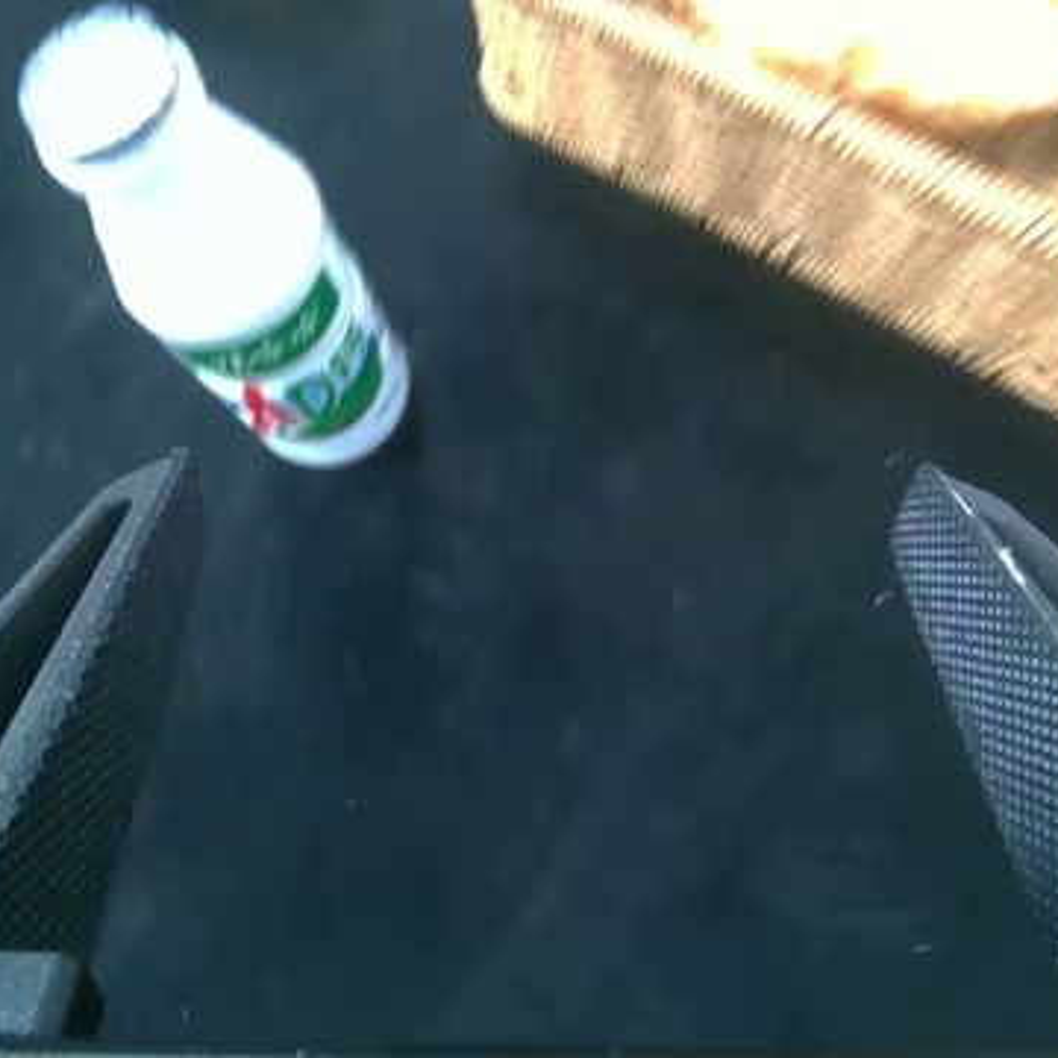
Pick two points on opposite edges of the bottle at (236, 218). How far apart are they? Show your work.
Physical span ≈ 5.3 cm
Edges: (135, 320), (299, 156)
Span in the image = √((299 − 135)² + (320 − 156)²) = 232 px
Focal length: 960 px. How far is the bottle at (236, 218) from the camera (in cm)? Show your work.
Distance = focal length × physical span / span in the image = 960 × 5.3 / 232 = 21.9 cm
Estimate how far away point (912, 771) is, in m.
0.25
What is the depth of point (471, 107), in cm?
33.3
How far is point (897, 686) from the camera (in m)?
0.26
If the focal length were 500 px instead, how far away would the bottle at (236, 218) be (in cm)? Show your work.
Distance = focal length × physical span / span in the image = 500 × 5.3 / 232 = 11.4 cm
